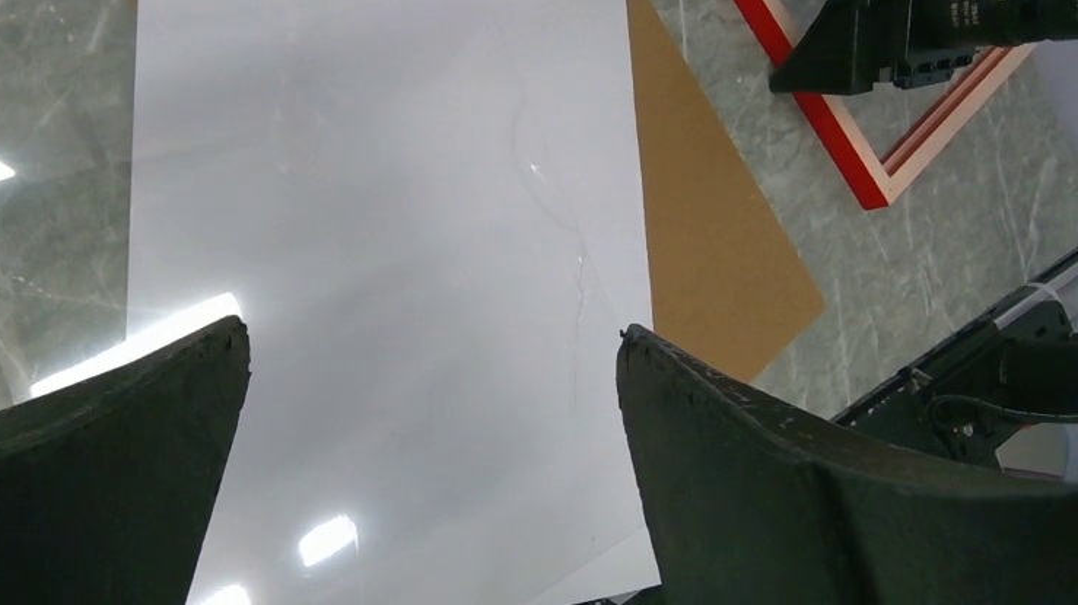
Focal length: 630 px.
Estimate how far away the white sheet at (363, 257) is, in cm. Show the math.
Actual span ≈ 29.7 cm
Edge pixels: (131, 263), (646, 251)
Span in pixels = √((646 - 131)² + (263 - 251)²) = 515 px
Depth = focal length × actual span / span in pixels = 630 × 29.7 / 515 = 36.3 cm
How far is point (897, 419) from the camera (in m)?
0.467
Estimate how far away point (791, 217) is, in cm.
46.1
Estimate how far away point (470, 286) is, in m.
0.361
